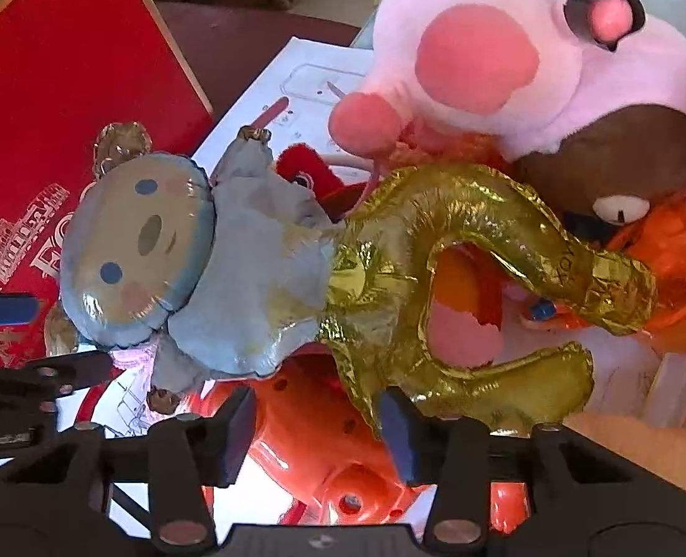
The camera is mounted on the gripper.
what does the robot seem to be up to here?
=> it looks like the gripper is reaching toward a pile of toys and balloons, maybe to pick one up.
Report the depth value at the blue bear-shaped foil balloon at pixel (x=139, y=250).
=> 18.4 centimeters
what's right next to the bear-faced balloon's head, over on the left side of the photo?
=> there's a red box or board with pale printing on it.
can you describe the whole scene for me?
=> a black gripper is over a messy pile of toys and shiny balloons. there's a pale blue balloon with a bear-like face joined to a curvy gold part, with a pink plush and glossy orange things around it. some white papers with drawings and a red printed box or board are there too.
